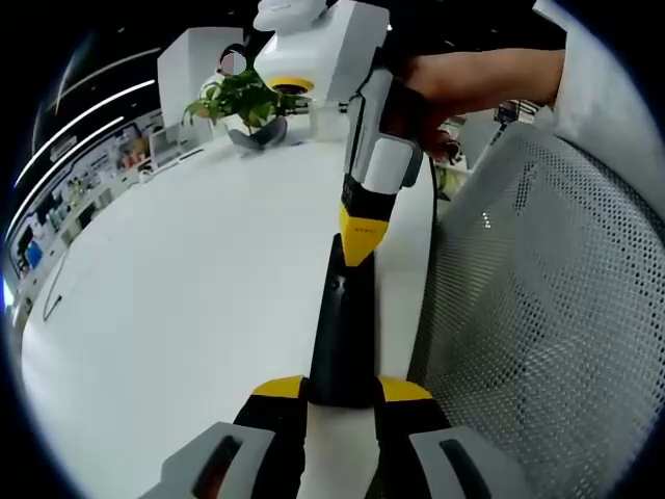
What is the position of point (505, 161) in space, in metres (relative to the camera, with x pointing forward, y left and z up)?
(0.138, -0.143, 0.093)

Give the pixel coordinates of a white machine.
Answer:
(317, 47)

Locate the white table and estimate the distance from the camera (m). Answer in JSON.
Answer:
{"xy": [187, 270], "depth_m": 0.197}

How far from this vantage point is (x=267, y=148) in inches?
21.00

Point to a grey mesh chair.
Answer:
(540,312)

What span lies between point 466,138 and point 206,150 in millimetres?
1387

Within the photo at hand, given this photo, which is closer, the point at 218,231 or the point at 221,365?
the point at 221,365

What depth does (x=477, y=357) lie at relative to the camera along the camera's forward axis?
0.12 m

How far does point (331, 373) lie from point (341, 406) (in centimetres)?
2.1

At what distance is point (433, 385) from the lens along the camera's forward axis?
5.07 inches

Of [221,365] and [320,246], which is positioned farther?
[320,246]

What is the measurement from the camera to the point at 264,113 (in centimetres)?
48.7

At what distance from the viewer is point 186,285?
182 millimetres

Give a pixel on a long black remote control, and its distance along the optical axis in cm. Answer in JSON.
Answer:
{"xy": [343, 312], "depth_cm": 14.4}

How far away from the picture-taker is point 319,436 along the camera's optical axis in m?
0.10

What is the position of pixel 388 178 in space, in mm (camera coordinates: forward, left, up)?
(106, -23, 46)

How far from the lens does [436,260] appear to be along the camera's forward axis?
8.19 inches

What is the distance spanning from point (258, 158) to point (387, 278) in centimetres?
46.5

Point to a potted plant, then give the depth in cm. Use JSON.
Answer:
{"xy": [241, 99], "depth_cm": 43.4}

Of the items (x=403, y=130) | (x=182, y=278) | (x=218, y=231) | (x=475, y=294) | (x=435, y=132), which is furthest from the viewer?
(x=218, y=231)

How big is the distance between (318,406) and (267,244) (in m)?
0.17

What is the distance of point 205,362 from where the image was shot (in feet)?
0.42
